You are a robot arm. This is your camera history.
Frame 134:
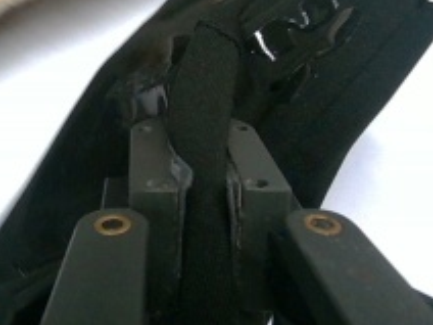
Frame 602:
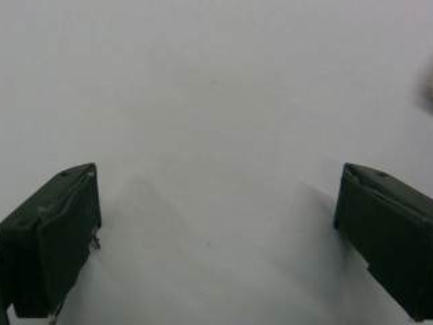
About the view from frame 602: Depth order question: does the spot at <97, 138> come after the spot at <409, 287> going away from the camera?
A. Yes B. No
A
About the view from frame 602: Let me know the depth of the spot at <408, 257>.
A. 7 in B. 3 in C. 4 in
B
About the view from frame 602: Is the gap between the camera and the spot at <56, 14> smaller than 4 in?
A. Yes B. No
B
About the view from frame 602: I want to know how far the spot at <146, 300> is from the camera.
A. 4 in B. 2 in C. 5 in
A
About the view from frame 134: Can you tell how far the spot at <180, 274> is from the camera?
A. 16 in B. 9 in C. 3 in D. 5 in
C
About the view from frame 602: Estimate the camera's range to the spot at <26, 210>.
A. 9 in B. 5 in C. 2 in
C
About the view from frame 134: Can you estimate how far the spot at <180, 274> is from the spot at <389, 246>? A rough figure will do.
3 in
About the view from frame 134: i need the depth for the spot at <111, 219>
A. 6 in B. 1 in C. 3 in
C
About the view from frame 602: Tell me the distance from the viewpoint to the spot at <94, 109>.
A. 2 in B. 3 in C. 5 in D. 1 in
C
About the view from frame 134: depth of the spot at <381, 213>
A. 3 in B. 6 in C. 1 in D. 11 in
B
